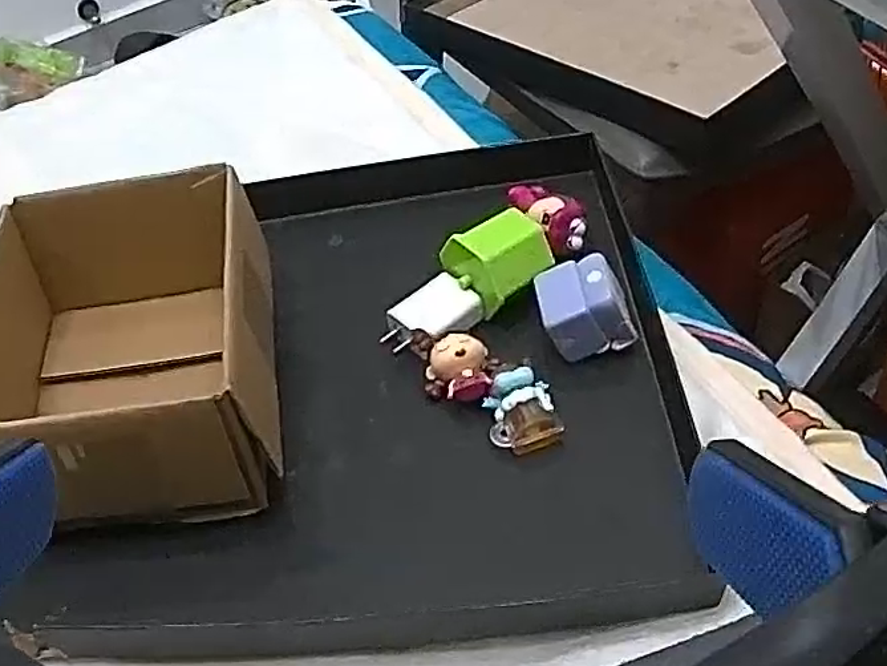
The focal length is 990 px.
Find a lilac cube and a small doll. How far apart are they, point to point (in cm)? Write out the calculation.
Lilac cube: at (584, 309), depth ≈ 54.1 cm
Small doll: at (458, 364), depth ≈ 54.8 cm
Offset in the image plane ≈ 7.7 cm
Depth offset = 54.8 - 54.1 = 0.7 cm
Total distance = sqrt(offset in the image plane^2 + depth offset^2) = sqrt(7.7^2 + 0.7^2) = 7.7 cm
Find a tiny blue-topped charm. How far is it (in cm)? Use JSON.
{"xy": [525, 411], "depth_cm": 52.4}
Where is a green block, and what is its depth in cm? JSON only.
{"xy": [495, 255], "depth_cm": 57.9}
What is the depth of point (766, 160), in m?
0.784
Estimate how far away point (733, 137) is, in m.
0.721
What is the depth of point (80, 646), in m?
0.444
